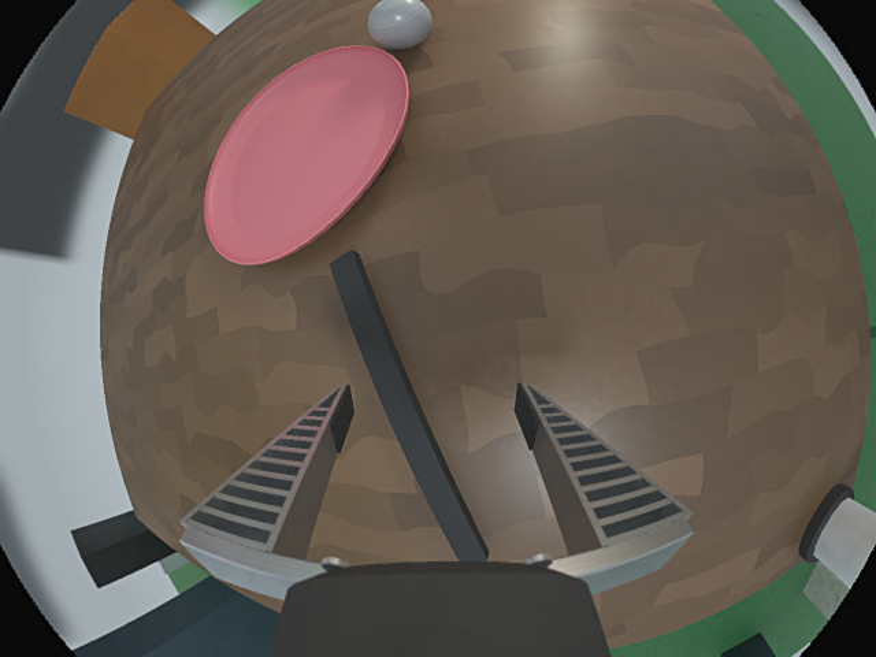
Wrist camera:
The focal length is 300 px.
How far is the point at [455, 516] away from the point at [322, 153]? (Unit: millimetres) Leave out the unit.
286

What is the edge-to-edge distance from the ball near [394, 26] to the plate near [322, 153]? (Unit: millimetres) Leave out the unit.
5

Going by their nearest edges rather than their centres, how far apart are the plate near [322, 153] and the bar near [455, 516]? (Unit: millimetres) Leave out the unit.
21

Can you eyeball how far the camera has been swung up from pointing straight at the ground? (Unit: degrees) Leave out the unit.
15

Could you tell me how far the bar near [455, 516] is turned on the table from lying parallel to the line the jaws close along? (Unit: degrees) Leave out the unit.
67

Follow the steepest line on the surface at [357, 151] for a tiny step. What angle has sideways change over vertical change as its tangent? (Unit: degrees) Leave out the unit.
90

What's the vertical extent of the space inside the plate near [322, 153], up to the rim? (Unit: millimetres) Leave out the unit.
18

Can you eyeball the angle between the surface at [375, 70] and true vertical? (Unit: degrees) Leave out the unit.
69

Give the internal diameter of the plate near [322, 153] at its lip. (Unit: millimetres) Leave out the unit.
229

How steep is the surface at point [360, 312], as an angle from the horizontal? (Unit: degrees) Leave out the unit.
0

